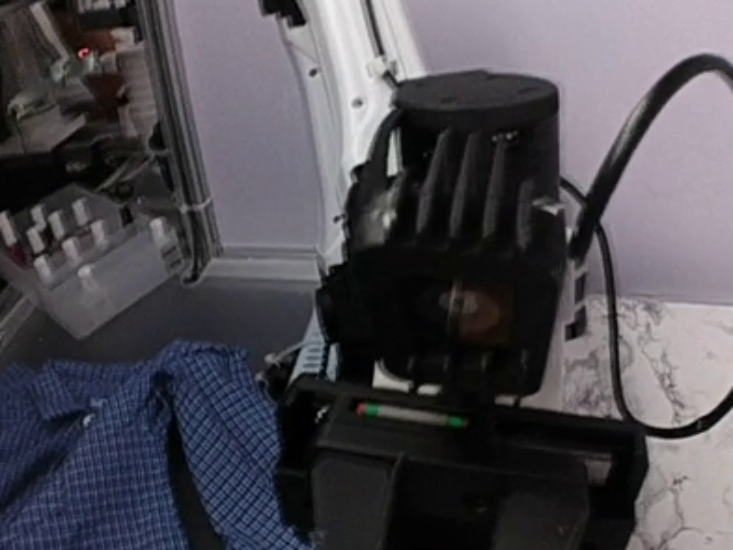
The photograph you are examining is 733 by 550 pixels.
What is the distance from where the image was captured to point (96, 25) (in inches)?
32.20

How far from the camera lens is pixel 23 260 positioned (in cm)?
76.8

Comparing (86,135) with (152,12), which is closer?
(152,12)

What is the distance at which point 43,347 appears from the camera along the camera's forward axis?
0.684 metres

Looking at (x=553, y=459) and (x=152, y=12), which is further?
(x=152, y=12)

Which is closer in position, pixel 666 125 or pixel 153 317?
pixel 666 125

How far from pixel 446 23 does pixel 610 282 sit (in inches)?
13.12

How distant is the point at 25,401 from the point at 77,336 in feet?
0.464

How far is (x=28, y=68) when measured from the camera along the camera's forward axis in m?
1.108

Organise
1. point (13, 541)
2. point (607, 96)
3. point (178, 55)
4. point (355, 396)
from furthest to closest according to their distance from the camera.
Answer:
point (178, 55) → point (607, 96) → point (13, 541) → point (355, 396)

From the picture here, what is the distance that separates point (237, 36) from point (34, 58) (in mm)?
695

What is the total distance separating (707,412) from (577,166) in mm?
298

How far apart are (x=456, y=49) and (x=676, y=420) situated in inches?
16.62

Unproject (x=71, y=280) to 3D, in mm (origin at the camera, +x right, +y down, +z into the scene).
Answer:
(-336, 3, 682)

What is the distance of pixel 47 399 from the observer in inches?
22.14

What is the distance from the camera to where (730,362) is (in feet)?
1.891

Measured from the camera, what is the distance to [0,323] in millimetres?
729

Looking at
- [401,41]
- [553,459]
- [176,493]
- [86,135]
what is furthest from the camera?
[86,135]

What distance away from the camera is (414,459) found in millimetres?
153

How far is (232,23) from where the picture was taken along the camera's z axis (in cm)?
65.0

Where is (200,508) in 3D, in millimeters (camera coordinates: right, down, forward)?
(-137, 186, 486)

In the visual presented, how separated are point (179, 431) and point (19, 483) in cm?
16.7

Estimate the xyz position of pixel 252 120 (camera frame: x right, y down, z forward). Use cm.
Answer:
(-13.0, -17.5, 70.9)
